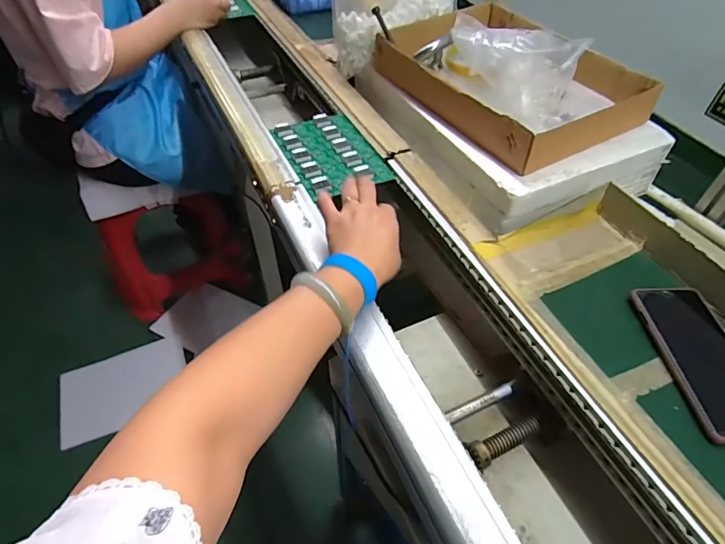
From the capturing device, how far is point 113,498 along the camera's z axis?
8.04 inches

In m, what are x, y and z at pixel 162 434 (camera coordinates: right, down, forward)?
(-0.116, 0.094, 0.258)

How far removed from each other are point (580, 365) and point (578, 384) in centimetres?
1.8

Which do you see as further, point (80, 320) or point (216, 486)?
point (80, 320)

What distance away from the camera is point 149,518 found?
0.201 metres

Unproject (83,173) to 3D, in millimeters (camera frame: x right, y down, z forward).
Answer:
(-674, -238, 1098)

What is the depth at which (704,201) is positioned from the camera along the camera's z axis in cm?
74.0

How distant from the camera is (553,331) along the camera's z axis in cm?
44.9

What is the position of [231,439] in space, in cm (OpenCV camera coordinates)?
(-8.4, 10.9, 28.8)

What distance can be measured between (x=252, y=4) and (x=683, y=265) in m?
1.010

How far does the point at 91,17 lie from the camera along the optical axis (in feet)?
2.576

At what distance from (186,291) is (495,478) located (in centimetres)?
123.4

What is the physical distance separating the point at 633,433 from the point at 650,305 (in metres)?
0.148

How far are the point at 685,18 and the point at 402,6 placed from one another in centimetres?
45.3

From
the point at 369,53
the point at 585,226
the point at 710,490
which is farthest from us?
the point at 369,53

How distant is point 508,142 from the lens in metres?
0.555

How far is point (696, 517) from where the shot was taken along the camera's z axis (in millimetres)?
339

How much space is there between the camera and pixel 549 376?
0.446 meters

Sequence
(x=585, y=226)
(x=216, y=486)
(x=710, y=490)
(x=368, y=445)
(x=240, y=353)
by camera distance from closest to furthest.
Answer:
(x=216, y=486) < (x=240, y=353) < (x=710, y=490) < (x=368, y=445) < (x=585, y=226)

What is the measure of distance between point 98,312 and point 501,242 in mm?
1518

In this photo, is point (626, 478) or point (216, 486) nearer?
point (216, 486)

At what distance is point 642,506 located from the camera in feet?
1.244

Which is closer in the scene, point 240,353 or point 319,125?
point 240,353
